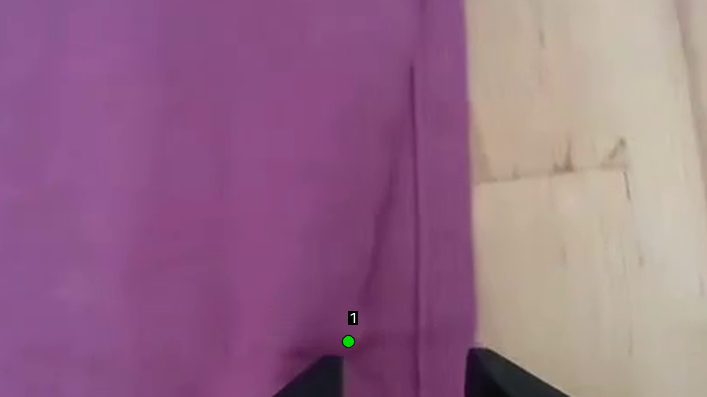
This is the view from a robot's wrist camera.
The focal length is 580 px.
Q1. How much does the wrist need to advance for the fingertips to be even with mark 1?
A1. 23 mm

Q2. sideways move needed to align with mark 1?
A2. left: 12 mm

